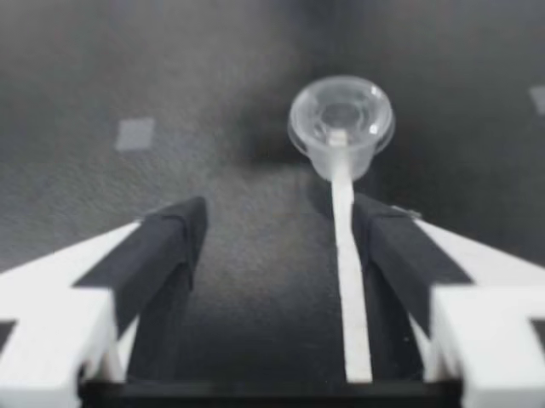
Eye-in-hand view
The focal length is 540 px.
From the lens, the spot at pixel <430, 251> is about 83 mm away.
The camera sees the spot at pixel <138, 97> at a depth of 307 mm.
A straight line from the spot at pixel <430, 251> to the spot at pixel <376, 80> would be 229 mm long.
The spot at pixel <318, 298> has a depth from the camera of 224 mm.
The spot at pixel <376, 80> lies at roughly 296 mm from the camera.
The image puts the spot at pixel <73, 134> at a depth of 295 mm.
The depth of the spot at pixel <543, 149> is 256 mm.
